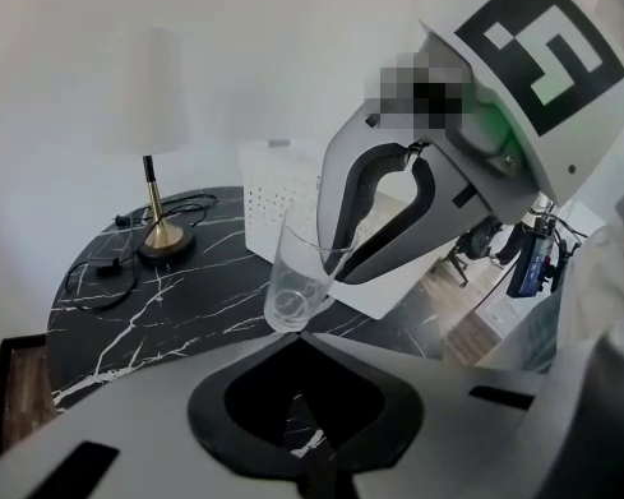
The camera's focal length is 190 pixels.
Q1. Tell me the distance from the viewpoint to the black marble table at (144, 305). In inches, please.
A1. 9.5 inches

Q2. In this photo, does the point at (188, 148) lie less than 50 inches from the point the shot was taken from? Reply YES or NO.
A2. YES

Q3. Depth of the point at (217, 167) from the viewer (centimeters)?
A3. 56.6 centimeters

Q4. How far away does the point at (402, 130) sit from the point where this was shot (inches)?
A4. 3.5 inches

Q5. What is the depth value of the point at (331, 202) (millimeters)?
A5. 118 millimeters

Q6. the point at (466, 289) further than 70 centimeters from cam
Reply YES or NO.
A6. YES

